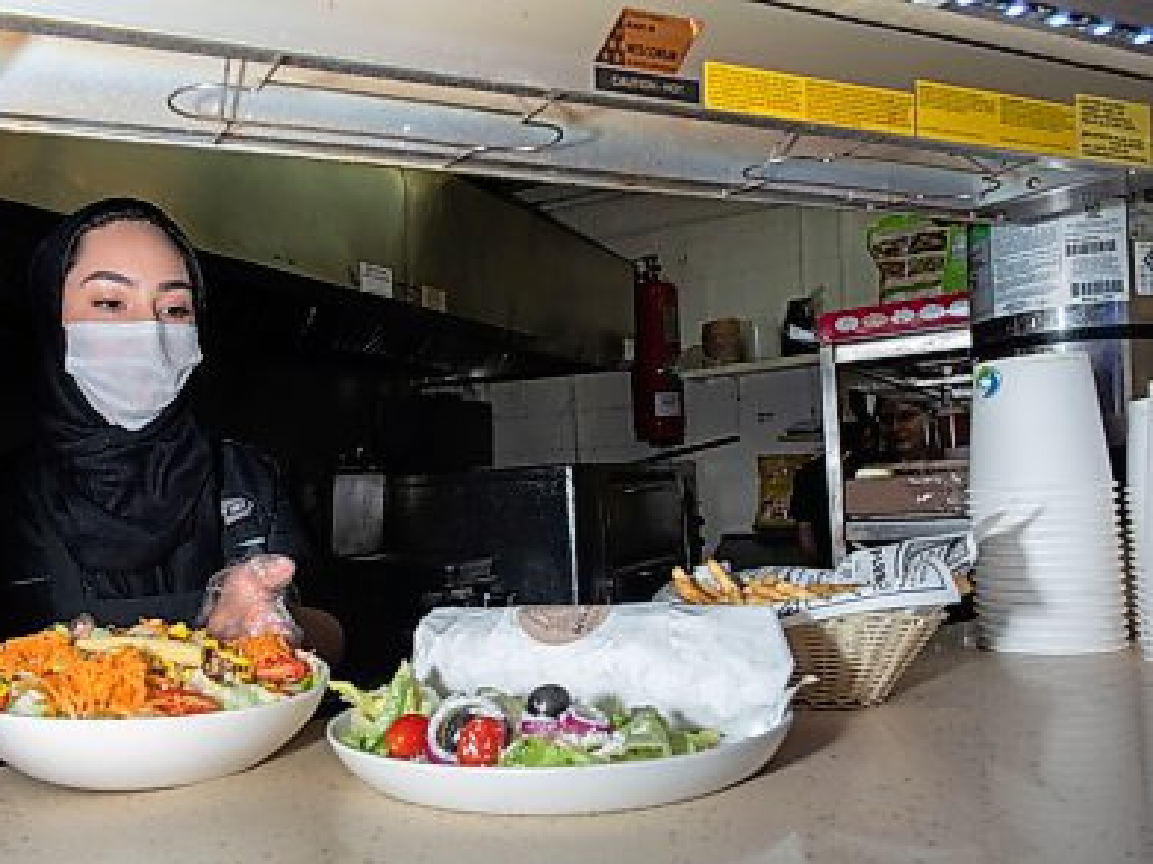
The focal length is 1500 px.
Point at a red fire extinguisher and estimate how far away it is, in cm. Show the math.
Pixel: (656, 361)
Endpoints: (653, 258), (659, 443)
Apparent size = √((659 − 653)² + (443 − 258)²) = 185 px
Real size ≈ 51.6 cm
Distance from the camera = focal length × real size / apparent size = 1500 × 51.6 / 185 = 418.4 cm
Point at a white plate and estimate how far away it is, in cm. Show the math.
Pixel: (558, 779)
Endpoints: (364, 779), (771, 756)
Apparent size = √((771 − 364)² + (779 − 756)²) = 408 px
Real size ≈ 27.0 cm
Distance from the camera = focal length × real size / apparent size = 1500 × 27.0 / 408 = 99.3 cm
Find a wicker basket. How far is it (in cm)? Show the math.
Pixel: (859, 656)
Endpoints: (797, 679), (942, 623)
Apparent size = √((942 − 797)² + (679 − 623)²) = 155 px
Real size ≈ 12.7 cm
Distance from the camera = focal length × real size / apparent size = 1500 × 12.7 / 155 = 122.9 cm
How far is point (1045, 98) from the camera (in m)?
1.493
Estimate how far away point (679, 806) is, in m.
1.010
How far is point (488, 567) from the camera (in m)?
2.755
